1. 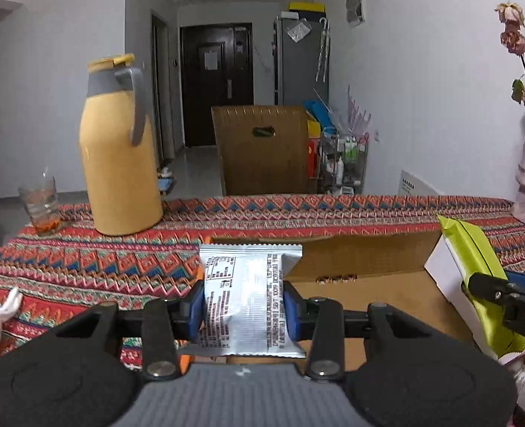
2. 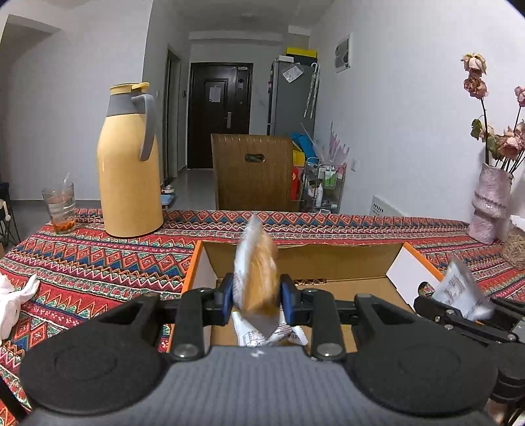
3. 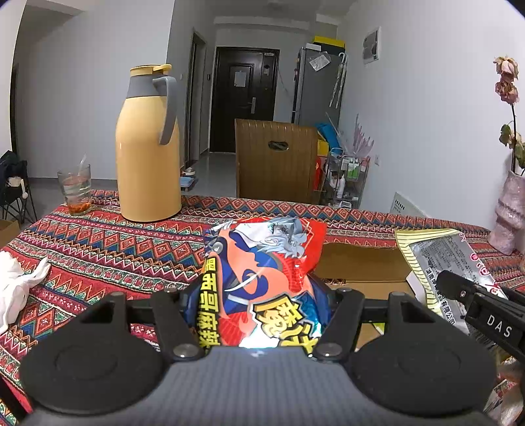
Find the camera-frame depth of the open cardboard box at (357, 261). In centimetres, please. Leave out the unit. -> 32.9
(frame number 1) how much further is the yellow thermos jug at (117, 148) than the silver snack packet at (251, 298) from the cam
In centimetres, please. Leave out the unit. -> 27.2
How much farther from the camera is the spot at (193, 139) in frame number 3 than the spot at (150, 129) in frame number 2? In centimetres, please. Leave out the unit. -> 321.7
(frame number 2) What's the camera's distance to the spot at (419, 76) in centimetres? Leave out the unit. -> 91.1
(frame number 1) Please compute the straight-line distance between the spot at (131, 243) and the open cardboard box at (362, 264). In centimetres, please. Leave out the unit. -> 35.8
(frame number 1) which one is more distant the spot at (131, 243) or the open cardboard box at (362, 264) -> spot at (131, 243)
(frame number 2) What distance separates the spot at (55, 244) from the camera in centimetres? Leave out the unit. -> 38.5
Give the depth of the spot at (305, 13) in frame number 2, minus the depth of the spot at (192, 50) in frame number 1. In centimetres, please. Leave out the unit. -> -162.3
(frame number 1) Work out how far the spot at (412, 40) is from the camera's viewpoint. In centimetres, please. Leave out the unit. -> 113.7
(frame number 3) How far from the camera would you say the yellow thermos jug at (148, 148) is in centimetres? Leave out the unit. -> 39.9
